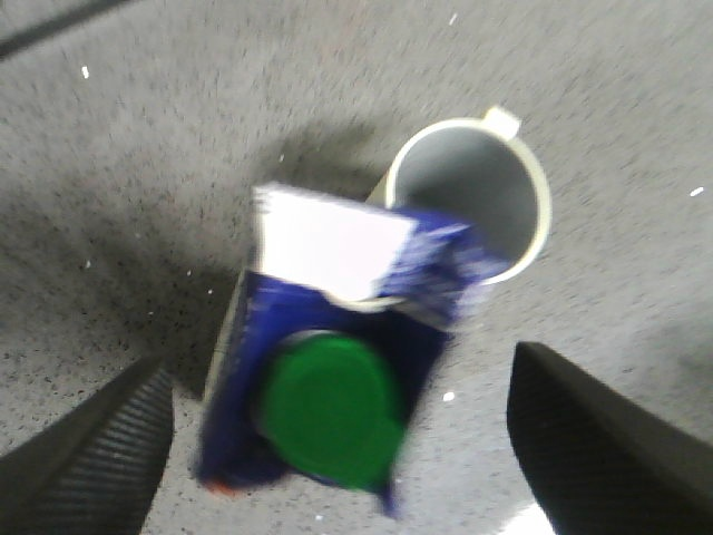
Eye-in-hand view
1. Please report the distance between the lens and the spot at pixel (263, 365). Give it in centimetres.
Estimated at 14.3 centimetres.
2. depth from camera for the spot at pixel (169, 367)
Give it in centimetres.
The spot at pixel (169, 367) sits about 31.1 centimetres away.
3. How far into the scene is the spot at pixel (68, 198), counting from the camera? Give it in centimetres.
Approximately 32.3 centimetres.
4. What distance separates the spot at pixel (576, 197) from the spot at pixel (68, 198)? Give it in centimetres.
Around 32.7 centimetres.
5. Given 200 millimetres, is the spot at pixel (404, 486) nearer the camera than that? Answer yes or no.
no
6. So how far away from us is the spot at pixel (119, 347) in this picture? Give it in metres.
It's roughly 0.309 metres from the lens.
